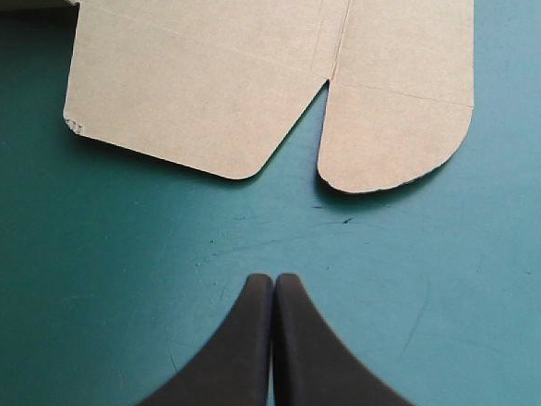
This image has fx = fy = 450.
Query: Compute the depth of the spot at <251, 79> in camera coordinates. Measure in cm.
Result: about 31.5 cm
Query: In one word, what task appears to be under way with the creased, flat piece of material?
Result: Folding
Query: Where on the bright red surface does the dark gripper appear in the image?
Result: At the bottom centre, but the surface is teal
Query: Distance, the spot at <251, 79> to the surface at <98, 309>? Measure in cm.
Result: about 17.7 cm
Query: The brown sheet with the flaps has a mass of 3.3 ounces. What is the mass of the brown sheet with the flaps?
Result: 3.3 ounces
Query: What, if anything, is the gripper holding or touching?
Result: Nothing
